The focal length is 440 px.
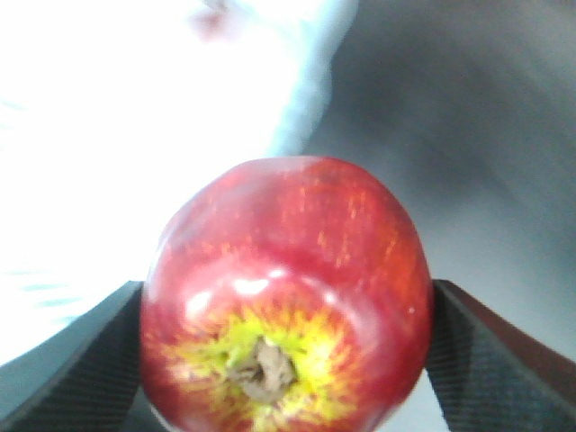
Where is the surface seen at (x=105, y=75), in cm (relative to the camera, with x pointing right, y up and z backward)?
(-12.3, 8.5, -29.9)

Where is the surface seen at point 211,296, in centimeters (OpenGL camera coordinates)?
(-1.9, -2.3, -10.8)

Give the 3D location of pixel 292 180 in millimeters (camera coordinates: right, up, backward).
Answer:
(1, 5, -113)

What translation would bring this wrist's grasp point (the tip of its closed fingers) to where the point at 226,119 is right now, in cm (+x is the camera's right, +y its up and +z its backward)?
(-4.2, 8.4, -16.9)

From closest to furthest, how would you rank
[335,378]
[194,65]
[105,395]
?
1. [105,395]
2. [335,378]
3. [194,65]

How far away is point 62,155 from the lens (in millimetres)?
311

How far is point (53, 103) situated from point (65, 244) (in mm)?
97

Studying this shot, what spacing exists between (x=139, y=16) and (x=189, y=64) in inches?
1.67

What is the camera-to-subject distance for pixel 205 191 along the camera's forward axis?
11.6 cm

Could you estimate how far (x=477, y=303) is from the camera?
0.107 metres

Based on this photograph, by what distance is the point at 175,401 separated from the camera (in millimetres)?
90

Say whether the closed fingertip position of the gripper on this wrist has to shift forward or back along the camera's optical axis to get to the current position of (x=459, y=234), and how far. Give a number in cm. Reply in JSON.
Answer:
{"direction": "forward", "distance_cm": 14.9}

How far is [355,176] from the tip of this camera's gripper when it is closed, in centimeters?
4.1

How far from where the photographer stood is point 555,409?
6.5 cm

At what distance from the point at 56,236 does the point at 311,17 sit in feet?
0.749

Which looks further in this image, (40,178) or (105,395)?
(40,178)

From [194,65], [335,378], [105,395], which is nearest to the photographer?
[105,395]

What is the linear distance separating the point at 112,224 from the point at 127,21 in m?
0.135

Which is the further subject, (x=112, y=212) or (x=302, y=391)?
(x=112, y=212)

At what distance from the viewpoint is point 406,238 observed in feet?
0.356

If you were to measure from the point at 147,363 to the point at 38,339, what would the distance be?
285 mm

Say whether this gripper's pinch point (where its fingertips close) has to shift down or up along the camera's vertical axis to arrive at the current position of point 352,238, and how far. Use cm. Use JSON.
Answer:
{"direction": "up", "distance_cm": 2.2}

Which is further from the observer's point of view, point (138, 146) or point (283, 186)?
point (138, 146)

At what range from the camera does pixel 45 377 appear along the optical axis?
7.5 cm

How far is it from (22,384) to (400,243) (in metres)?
0.079

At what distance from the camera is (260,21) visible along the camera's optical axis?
0.281 m

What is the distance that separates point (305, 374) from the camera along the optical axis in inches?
3.81
